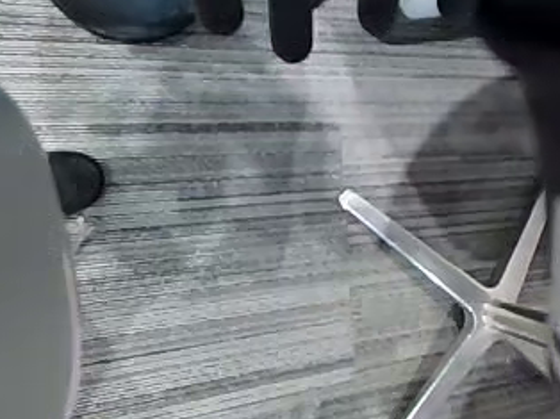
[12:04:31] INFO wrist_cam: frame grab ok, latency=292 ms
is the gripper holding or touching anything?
Nothing that I can see.
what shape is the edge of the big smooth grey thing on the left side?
Its edge is curved and rounded.
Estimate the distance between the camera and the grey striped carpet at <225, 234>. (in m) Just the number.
0.613
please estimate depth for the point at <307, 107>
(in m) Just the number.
0.633
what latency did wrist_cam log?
292 ms
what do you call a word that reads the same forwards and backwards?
It's called a palindrome.
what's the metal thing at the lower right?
It's a shiny metal base with legs spreading out, like the base of a swivel chair.
